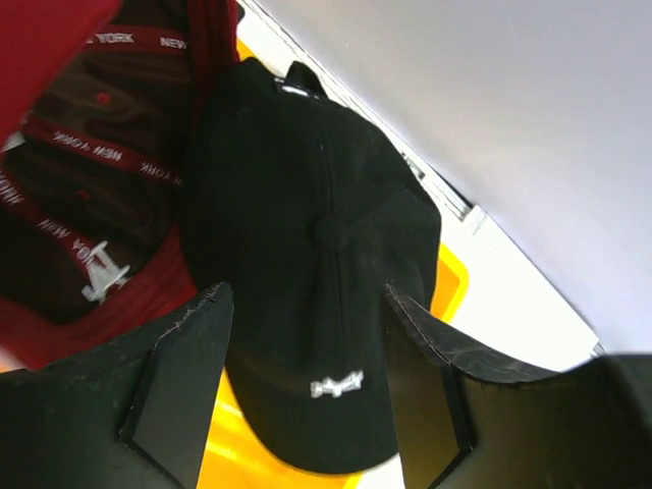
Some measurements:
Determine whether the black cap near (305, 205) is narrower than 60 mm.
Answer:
no
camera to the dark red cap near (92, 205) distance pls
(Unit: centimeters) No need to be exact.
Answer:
The camera is 24 cm from the dark red cap near (92, 205).
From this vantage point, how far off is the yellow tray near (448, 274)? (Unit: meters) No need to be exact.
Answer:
0.33 m or so.
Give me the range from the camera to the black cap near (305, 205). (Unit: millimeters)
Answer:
I'd estimate 177 mm.
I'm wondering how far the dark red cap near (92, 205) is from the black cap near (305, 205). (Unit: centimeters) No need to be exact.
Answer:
Looks like 15 cm.
